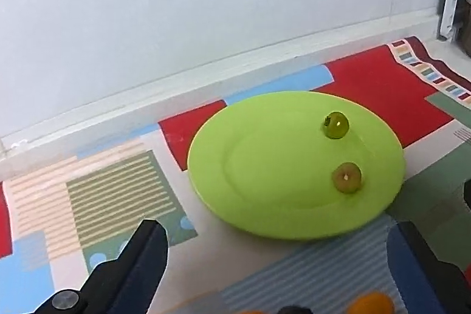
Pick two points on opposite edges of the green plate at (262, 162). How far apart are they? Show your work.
True size ≈ 21.5 cm
Opposite edges: (188, 165), (404, 165)
Apparent size = 404 − 188 = 216 px
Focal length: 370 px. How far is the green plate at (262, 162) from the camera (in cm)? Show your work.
Depth = focal length × true size ÷ apparent size = 370 × 21.5 ÷ 216 = 36.8 cm
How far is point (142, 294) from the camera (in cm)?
9.0
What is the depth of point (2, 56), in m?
0.298
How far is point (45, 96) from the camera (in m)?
0.347
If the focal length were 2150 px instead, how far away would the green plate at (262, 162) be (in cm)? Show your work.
Depth = focal length × true size ÷ apparent size = 2150 × 21.5 ÷ 216 = 214.0 cm
